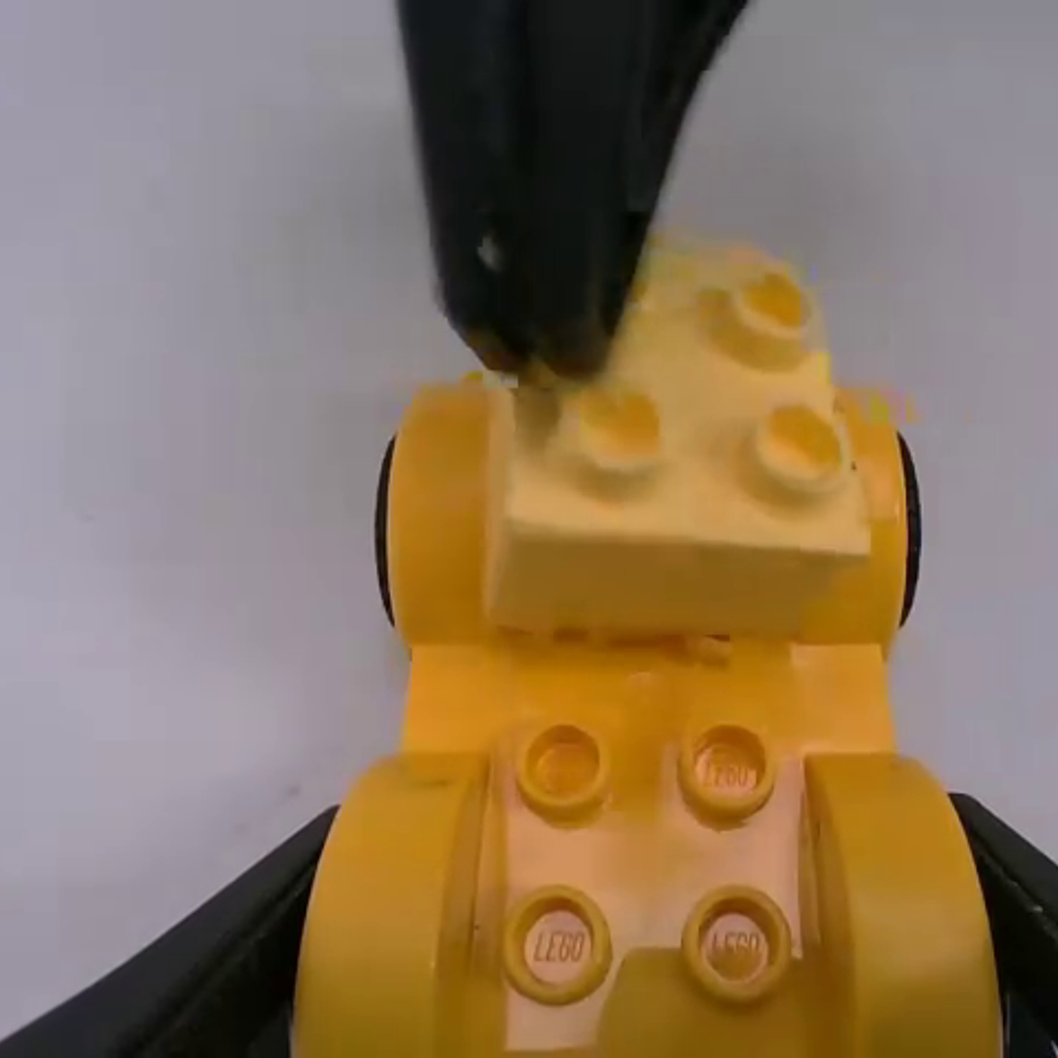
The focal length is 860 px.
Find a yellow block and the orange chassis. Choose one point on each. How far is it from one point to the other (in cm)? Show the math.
Yellow block: at (688, 576), depth ≈ 7.8 cm
Orange chassis: at (649, 671), depth ≈ 9.2 cm
Difference across the image ≈ 1.1 cm
Depth difference = 9.2 - 7.8 = 1.4 cm
Straight-line distance = sqrt(difference across the image^2 + depth difference^2) = sqrt(1.1^2 + 1.4^2) = 1.8 cm
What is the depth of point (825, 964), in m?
0.07
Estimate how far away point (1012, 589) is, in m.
0.12
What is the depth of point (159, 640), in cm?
11.5
